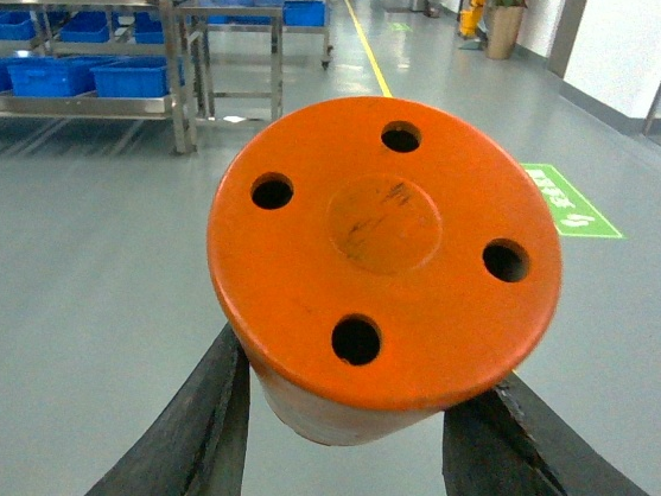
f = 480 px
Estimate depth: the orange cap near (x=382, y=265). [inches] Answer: 2.4 in.
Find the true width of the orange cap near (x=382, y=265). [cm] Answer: I'd put it at 4.7 cm.
